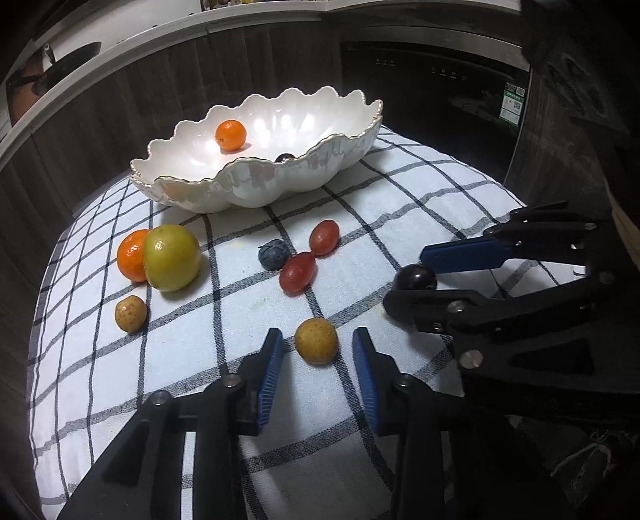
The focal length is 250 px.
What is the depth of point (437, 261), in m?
0.136
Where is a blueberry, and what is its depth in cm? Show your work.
Position in the image: (274, 253)
Endpoints: (260, 262), (288, 248)
Size in pixels = sqrt((288 - 260)^2 + (262 - 248)^2) = 31 px
Actual size ≈ 2.1 cm
Depth = focal length * actual size / size in pixels = 250 * 2.1 / 31 = 16.9 cm
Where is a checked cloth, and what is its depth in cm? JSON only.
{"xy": [316, 461], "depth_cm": 8.9}
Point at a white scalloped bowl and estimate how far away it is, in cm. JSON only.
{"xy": [305, 123], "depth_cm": 31.2}
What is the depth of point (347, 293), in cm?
14.8
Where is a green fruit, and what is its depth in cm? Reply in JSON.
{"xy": [170, 248], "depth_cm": 13.9}
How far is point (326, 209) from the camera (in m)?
0.206
